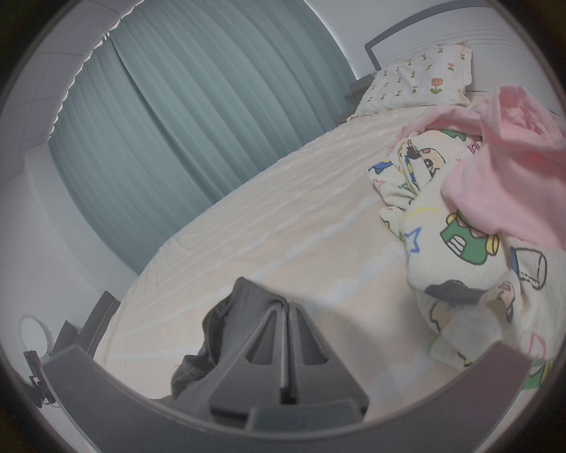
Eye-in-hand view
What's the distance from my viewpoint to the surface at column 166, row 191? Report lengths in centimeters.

About 116.0 centimeters

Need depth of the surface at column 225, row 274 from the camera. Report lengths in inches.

About 9.2 inches

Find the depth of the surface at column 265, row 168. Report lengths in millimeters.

About 1207 millimeters

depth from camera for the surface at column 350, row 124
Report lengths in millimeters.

About 683 millimeters

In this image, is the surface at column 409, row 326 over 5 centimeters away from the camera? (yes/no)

Yes

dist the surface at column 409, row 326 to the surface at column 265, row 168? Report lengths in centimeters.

About 128.2 centimeters

